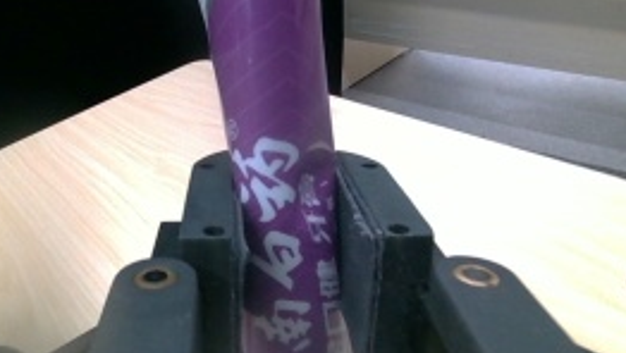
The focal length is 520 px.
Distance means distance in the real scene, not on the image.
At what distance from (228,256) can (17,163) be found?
1.700 ft

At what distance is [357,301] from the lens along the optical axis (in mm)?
84

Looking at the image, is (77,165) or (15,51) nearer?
(77,165)

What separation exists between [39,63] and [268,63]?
858mm

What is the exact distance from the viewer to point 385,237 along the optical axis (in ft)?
0.25

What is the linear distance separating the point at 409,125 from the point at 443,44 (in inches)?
55.30

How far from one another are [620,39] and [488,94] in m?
0.65

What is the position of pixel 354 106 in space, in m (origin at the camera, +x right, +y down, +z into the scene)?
(0.039, -0.069, 0.518)

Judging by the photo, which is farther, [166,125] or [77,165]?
[166,125]

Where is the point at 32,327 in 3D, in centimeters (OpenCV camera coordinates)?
(-17.9, 9.7, 31.1)

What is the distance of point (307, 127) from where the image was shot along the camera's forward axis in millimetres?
88

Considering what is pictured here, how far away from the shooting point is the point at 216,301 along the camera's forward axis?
75 mm

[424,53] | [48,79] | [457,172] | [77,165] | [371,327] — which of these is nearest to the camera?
[371,327]

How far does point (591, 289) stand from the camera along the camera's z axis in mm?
304

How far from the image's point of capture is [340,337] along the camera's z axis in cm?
9.3

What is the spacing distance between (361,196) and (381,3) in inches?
74.71

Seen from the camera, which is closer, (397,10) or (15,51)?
(15,51)

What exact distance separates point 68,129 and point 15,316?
284 mm

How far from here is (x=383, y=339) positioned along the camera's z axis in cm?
8.0

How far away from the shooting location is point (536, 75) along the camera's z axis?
2148 millimetres

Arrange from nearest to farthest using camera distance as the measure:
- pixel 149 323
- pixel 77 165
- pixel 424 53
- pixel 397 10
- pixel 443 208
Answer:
pixel 149 323, pixel 443 208, pixel 77 165, pixel 397 10, pixel 424 53

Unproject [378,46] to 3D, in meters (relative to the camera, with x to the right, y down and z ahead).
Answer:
(0.286, -0.587, 2.388)

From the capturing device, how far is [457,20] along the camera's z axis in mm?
1703
